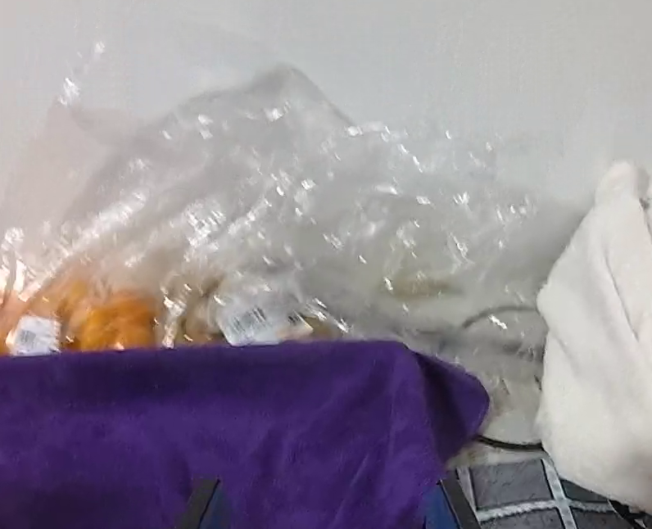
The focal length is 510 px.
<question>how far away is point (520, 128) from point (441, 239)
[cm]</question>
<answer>11.4 cm</answer>
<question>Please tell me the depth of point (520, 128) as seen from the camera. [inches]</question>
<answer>14.2 in</answer>
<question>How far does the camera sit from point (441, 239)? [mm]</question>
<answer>347 mm</answer>
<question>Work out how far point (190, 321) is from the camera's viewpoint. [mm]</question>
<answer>314 mm</answer>
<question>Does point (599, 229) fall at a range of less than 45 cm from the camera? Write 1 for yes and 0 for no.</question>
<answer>1</answer>
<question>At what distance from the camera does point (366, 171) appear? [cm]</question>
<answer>33.8 cm</answer>
